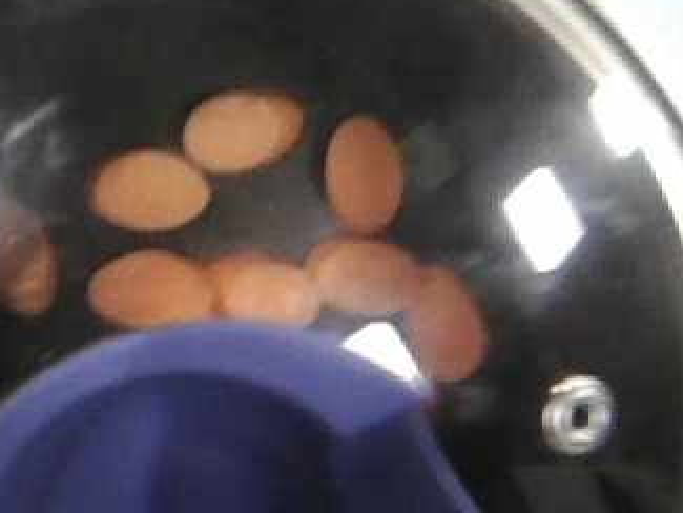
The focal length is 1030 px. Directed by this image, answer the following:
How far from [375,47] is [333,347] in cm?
13.4

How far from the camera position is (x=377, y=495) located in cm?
9.0

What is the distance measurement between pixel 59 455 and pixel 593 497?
5.1 centimetres

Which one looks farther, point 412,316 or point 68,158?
point 412,316

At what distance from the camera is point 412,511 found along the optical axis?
0.090 meters

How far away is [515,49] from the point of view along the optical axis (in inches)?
8.72

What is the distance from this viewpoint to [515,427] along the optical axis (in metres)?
0.234

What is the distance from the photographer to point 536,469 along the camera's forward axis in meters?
0.106

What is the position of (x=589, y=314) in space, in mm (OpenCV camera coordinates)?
(54, 13, 234)

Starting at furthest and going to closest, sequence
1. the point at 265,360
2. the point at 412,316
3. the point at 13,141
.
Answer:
1. the point at 412,316
2. the point at 13,141
3. the point at 265,360

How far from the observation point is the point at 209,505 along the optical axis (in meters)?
0.092

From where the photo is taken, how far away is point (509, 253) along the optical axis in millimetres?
228

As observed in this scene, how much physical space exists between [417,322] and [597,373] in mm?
43

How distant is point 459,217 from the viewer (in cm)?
22.5

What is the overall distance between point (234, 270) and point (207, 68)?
0.042 metres

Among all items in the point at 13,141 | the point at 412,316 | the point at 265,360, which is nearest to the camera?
the point at 265,360

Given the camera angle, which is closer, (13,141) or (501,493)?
(501,493)

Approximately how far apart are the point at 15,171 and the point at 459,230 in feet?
0.306

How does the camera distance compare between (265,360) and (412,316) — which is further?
(412,316)

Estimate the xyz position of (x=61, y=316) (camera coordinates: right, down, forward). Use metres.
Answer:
(-0.058, 0.012, 0.209)

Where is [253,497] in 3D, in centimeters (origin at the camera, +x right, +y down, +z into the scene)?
(-0.8, 2.2, 9.2)

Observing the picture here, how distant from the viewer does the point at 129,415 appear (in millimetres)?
88

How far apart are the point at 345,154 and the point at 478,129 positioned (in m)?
0.028
